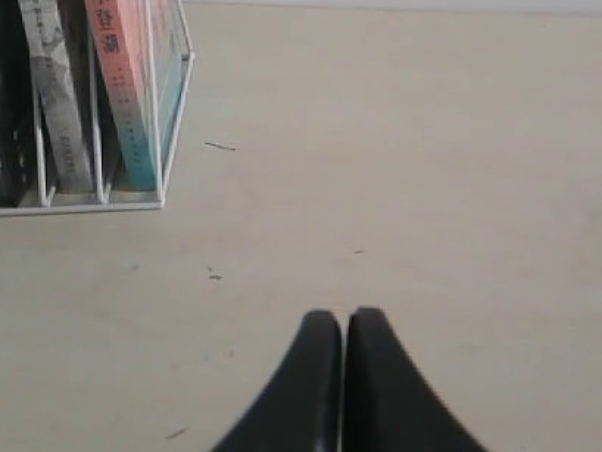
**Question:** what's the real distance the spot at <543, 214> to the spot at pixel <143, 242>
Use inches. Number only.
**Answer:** 9.1

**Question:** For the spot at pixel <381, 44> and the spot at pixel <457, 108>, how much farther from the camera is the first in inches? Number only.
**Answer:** 3.2

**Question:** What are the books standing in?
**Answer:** The books are standing in a wire rack.

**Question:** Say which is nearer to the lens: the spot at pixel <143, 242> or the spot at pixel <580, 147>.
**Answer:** spot at pixel <143, 242>

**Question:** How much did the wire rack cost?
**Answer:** Can't tell from the photo.

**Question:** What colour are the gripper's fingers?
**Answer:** The gripper's fingers are black.

